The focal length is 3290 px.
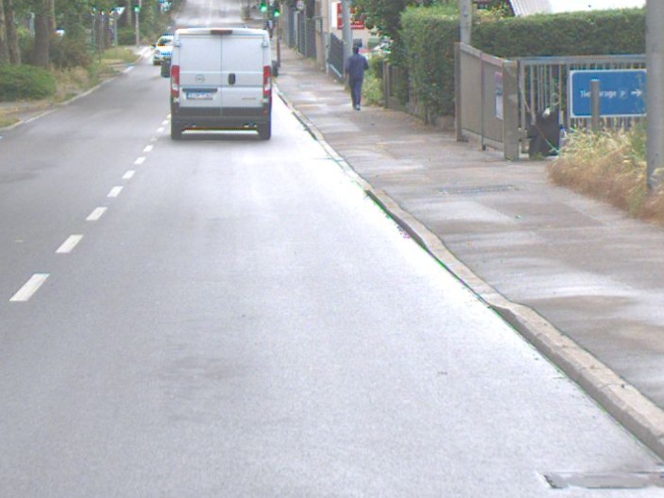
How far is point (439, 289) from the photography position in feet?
77.5

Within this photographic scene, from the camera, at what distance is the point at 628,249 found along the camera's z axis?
27.0 metres

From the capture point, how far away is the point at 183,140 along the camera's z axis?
6011 cm

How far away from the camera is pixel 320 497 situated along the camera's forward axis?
1227cm

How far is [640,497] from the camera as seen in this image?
12240 mm

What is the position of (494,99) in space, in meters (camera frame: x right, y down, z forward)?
(2.97, -2.73, 60.10)

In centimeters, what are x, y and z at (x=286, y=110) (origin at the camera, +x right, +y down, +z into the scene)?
(-90, -272, 6481)

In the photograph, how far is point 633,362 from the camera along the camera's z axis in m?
17.0

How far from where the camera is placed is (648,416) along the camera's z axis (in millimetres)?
14902

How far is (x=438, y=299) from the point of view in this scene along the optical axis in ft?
74.4

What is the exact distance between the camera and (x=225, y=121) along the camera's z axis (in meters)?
65.8
